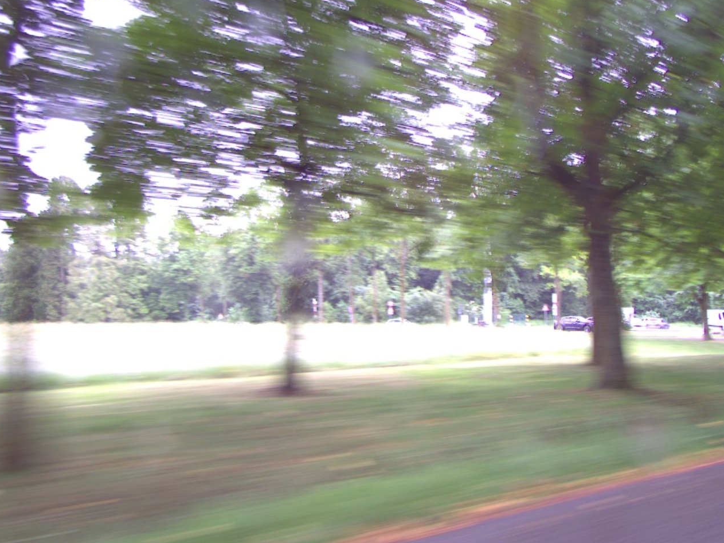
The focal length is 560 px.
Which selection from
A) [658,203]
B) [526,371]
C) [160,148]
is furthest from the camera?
[658,203]

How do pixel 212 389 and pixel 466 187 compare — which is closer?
pixel 212 389

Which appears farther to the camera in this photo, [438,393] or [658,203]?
[658,203]

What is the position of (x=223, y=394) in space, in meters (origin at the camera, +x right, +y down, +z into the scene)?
(-2.57, 2.19, 10.40)

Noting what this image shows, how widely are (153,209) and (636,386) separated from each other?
11399 mm

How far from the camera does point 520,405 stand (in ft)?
29.0

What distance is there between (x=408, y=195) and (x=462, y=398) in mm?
6485

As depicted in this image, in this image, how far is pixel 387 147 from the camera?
20.1ft

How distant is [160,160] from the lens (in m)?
12.7

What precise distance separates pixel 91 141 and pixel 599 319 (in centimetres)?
981

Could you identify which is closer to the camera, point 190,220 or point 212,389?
point 212,389

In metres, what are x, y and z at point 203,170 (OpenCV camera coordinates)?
(-4.18, -2.55, 15.06)

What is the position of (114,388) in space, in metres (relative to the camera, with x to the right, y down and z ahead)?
(-5.21, 2.38, 11.87)

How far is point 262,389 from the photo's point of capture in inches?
442

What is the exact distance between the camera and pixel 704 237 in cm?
1776

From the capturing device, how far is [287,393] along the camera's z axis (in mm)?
10674

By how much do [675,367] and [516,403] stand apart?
27.6ft

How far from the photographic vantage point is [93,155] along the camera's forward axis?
986 centimetres

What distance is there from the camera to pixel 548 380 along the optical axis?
11.9 metres

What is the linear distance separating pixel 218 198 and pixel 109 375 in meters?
5.42

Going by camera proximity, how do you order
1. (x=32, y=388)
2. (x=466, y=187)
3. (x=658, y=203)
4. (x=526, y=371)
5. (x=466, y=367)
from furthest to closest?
(x=658, y=203)
(x=466, y=367)
(x=526, y=371)
(x=466, y=187)
(x=32, y=388)

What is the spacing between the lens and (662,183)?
17.8 m

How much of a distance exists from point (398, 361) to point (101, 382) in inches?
360
